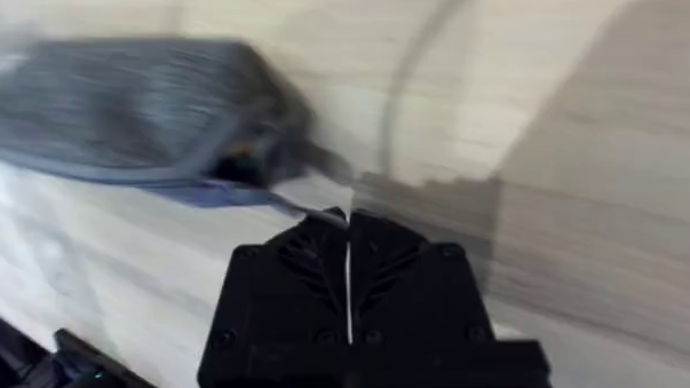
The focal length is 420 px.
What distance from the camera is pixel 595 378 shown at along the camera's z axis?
0.620 ft

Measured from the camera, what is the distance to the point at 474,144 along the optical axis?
0.588 ft

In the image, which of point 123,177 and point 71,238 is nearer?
point 123,177

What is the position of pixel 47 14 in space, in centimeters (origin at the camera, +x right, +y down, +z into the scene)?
(-21.4, -13.0, 30.0)

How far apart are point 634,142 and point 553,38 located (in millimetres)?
48

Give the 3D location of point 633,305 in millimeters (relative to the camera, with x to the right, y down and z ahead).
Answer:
(117, 45, 170)

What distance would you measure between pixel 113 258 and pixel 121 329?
0.091m

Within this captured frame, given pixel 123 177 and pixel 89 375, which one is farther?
pixel 89 375

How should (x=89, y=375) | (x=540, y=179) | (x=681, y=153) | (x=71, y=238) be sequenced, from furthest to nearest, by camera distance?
(x=89, y=375)
(x=71, y=238)
(x=540, y=179)
(x=681, y=153)

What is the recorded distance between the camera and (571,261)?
0.577 feet

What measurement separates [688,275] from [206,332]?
315 millimetres

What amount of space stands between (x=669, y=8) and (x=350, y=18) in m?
0.117

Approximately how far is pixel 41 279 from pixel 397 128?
486 mm

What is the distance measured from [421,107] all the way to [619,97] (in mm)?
74

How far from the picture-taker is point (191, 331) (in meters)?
0.353

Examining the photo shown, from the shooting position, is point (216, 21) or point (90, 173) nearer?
point (90, 173)

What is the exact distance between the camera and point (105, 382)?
17.27 inches

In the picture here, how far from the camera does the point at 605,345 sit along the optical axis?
7.13 inches

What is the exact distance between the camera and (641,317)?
0.170m

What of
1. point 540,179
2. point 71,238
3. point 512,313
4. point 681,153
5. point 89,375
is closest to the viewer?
point 681,153

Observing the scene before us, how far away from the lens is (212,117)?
192 mm

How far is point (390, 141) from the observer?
0.651ft

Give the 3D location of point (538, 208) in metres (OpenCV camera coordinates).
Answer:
(0.081, 0.006, 0.175)
